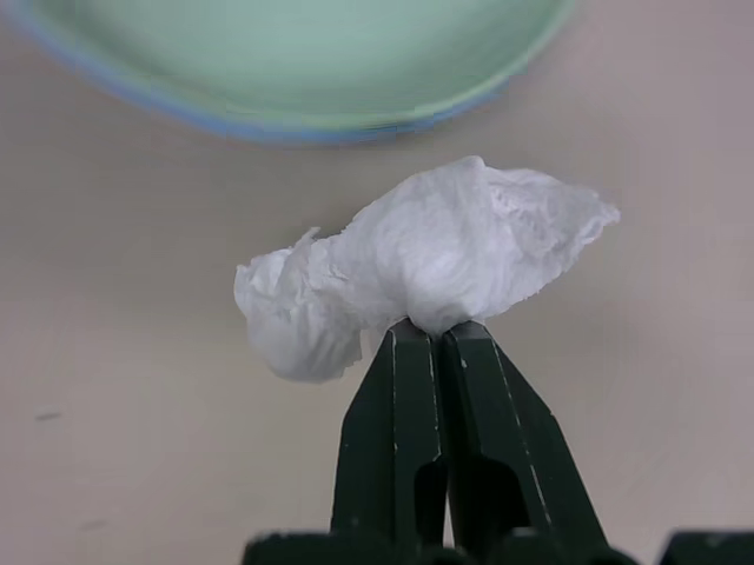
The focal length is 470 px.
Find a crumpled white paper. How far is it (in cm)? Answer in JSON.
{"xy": [430, 253], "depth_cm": 8.8}
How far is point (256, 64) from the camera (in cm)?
13.1
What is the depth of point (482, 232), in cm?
9.1
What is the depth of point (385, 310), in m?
0.095
